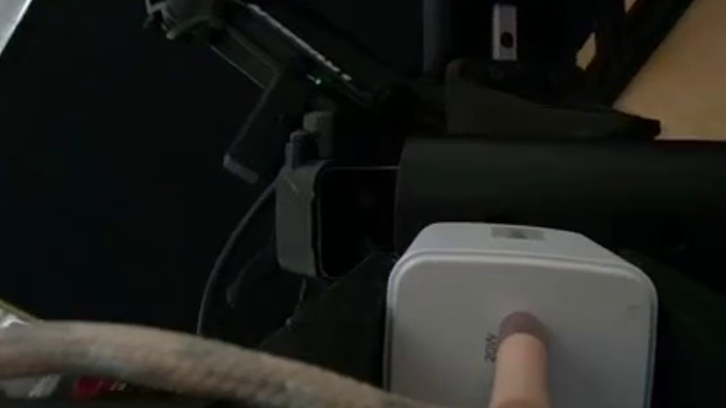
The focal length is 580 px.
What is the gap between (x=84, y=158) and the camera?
1.084 m

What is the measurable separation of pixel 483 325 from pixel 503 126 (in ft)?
0.241

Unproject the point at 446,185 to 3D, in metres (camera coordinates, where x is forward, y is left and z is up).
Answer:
(0.120, -0.018, 0.004)

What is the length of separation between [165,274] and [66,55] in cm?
41.5

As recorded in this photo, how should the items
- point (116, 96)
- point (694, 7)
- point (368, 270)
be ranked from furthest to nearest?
point (116, 96) → point (694, 7) → point (368, 270)

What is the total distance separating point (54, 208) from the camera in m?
1.122

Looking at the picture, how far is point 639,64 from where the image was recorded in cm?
46.8

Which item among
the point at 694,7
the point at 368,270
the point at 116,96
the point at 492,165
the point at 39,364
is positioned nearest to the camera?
the point at 39,364

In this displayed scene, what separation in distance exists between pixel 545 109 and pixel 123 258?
43.72 inches

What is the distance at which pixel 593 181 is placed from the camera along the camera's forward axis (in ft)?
0.372

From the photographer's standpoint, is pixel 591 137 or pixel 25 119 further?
pixel 25 119

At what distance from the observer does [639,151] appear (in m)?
0.114

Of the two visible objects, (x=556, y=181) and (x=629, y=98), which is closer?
(x=556, y=181)

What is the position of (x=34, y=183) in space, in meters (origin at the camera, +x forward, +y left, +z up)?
(1.113, 0.579, 0.039)

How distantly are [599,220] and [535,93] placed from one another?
0.161 ft

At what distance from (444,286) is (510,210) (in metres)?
0.040

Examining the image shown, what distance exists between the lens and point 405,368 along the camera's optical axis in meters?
0.082

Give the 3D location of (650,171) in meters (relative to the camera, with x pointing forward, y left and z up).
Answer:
(0.111, -0.059, 0.007)

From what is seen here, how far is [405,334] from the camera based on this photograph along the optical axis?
8.2 cm

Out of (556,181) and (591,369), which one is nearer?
(591,369)

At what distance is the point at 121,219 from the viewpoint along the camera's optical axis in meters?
1.109

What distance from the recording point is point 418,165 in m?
0.124
